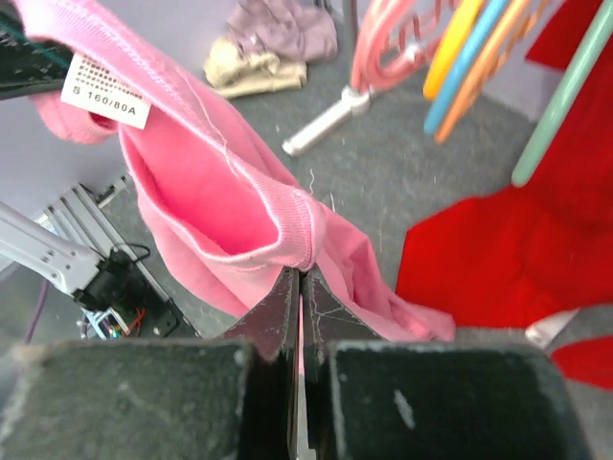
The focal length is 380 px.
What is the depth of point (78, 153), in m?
0.753
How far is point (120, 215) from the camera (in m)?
0.744
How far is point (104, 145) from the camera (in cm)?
78.2
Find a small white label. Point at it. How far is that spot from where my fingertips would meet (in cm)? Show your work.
Where the fingertips would meet: at (301, 273), depth ≈ 14.9 cm
Small white label: at (92, 88), depth ≈ 14.8 cm
Forward = object depth − fingertip depth = 14.8 − 14.9 = -0.1 cm
Right of the fingertips ≈ -8.4 cm
Down from the fingertips ≈ -7.4 cm
Distance = √(forward² + right² + down²) = √((-0.1)² + (-8.4)² + (-7.4)²) = 11.2 cm
